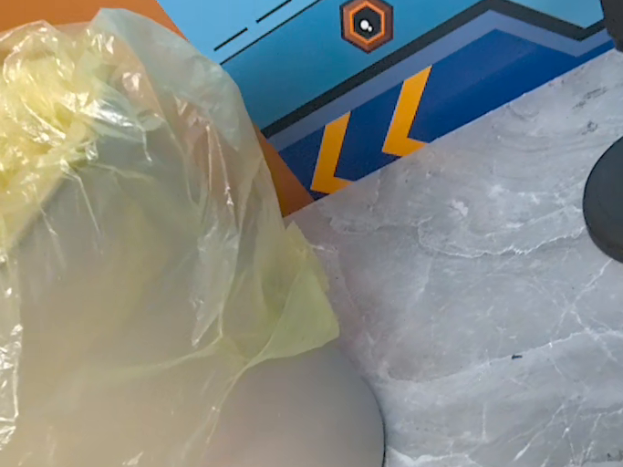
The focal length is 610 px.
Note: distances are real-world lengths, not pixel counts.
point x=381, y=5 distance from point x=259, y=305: 32.8 centimetres
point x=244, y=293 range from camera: 26.6 centimetres
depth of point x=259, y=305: 27.2 centimetres
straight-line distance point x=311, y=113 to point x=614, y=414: 37.6 centimetres
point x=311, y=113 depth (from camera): 58.5 centimetres
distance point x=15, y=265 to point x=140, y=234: 4.2 centimetres
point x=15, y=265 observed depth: 20.5 centimetres
